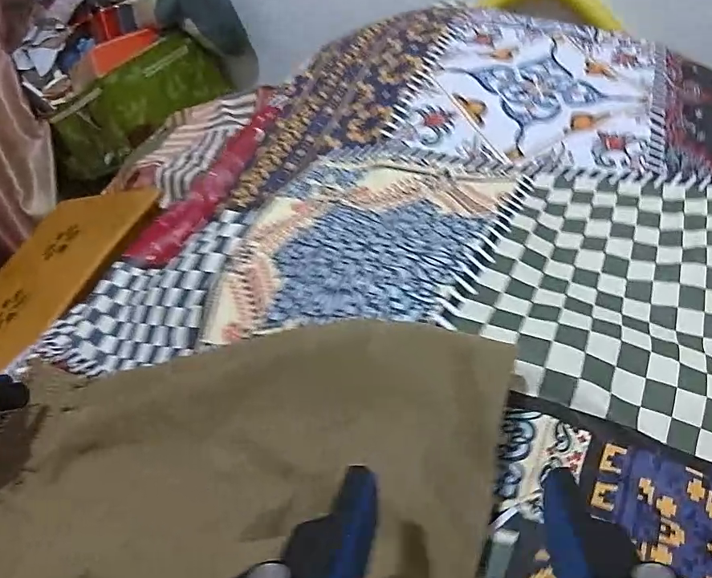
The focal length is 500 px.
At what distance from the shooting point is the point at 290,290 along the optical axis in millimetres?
280

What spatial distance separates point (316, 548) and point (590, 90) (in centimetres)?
40.8

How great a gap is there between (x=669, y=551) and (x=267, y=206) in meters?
0.331

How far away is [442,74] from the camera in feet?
1.349

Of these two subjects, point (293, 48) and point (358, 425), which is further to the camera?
point (293, 48)

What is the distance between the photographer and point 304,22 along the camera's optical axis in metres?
1.336

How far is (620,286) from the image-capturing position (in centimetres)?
23.7

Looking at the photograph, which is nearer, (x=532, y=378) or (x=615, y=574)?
(x=615, y=574)

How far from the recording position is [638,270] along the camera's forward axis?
24.0 cm

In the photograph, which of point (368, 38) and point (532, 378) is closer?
point (532, 378)

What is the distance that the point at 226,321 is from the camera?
1.002ft

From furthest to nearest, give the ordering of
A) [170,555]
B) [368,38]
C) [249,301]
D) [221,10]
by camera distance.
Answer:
[221,10] > [368,38] > [249,301] > [170,555]

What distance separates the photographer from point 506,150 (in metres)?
0.348

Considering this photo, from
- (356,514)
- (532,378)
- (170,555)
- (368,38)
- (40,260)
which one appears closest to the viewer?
(356,514)

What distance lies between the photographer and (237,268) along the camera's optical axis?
0.327 m

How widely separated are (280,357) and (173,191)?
64.1cm

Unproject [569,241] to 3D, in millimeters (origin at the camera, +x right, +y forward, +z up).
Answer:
(122, 268, 30)

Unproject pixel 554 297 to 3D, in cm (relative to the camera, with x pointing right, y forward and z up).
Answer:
(9.6, 22.9, -0.3)

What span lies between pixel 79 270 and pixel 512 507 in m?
0.633

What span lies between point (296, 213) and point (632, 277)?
0.728ft

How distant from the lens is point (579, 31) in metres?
0.418

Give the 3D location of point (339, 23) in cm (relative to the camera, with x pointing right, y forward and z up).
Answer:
(-8.0, 129.8, 77.1)

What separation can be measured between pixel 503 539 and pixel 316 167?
322mm
